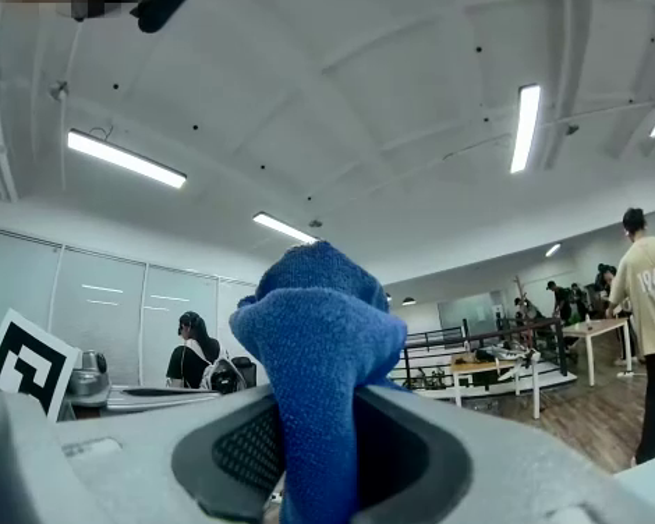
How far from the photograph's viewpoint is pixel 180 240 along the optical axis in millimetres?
2644

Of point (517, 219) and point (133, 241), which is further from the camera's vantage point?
point (517, 219)

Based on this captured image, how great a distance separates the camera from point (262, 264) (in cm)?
378.9

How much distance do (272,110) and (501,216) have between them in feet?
12.138

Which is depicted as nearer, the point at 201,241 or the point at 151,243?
the point at 151,243

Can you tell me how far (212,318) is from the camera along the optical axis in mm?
2700

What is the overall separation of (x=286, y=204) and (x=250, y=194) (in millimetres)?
603

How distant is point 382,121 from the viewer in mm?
2315

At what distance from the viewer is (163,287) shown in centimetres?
228.1

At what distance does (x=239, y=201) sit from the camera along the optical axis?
10.352 feet

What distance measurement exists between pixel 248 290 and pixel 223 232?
41.90 inches

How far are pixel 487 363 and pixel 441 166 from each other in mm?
2799

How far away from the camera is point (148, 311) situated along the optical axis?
204.0 centimetres

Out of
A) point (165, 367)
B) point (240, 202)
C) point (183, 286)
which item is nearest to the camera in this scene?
point (165, 367)

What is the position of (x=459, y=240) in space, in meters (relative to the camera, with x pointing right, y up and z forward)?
(2.233, 0.390, 3.237)

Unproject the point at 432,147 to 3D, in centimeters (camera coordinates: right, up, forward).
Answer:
(148.5, 164.8, 262.8)

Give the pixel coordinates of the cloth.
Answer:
(315, 364)

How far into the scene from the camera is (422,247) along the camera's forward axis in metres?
3.582
